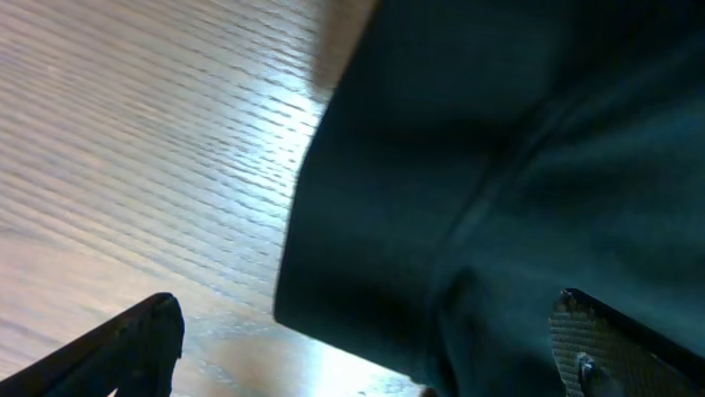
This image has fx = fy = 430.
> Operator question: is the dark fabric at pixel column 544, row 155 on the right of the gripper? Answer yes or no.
Yes
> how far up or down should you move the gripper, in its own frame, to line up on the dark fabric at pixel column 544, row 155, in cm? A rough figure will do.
1 cm up
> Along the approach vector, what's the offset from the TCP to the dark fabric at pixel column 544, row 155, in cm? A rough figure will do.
Around 7 cm
